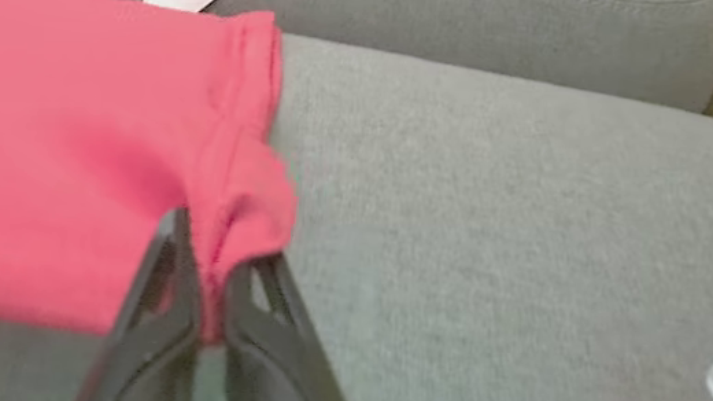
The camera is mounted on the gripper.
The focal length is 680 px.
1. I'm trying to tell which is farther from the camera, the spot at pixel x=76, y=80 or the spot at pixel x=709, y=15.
the spot at pixel x=709, y=15
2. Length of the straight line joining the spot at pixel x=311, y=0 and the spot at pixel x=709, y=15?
~24.2 centimetres
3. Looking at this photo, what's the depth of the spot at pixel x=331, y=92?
~27.4 centimetres
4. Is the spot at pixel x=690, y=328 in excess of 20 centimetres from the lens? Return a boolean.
true
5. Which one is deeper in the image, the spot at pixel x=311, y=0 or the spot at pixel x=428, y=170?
the spot at pixel x=311, y=0
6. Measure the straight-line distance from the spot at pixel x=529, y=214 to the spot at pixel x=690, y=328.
~5.8 centimetres
